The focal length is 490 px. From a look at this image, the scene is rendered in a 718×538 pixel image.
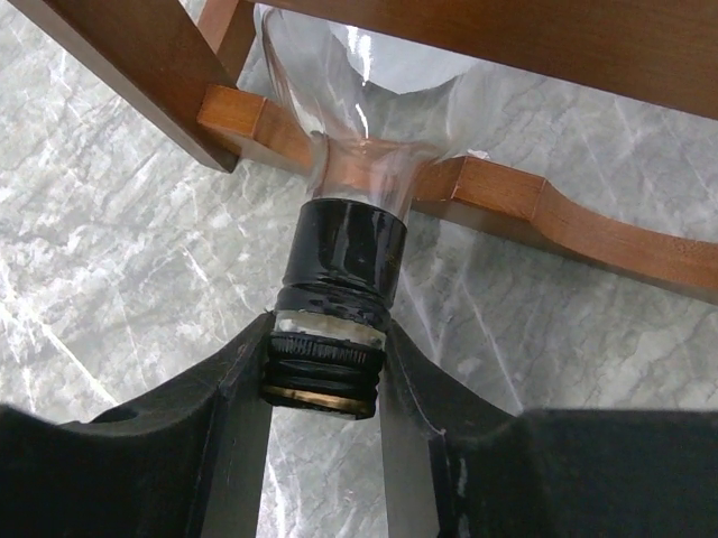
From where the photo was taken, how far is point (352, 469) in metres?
0.19

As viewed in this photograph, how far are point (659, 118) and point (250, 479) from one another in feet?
0.65

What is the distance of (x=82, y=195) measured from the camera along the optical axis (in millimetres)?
213

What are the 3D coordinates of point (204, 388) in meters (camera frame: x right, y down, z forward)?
(-0.028, 0.022, 0.089)

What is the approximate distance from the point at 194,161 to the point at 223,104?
2.08 inches

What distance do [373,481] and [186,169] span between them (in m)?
0.15

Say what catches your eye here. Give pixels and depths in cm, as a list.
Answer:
- rack (579, 231): 16.4 cm
- wine bottle (351, 252): 11.5 cm

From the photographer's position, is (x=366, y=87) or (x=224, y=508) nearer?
(x=224, y=508)

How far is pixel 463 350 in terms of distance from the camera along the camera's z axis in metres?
0.19

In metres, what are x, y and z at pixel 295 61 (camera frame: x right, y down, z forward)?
(-0.017, -0.054, 0.125)

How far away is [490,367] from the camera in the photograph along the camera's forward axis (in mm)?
186

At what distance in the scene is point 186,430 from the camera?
0.220 feet

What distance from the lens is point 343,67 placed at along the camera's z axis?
0.12 meters

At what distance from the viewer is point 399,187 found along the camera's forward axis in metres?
0.12

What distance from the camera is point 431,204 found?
169mm

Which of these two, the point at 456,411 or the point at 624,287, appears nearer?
the point at 456,411

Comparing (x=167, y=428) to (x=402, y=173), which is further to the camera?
(x=402, y=173)

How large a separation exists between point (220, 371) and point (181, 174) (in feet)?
0.45
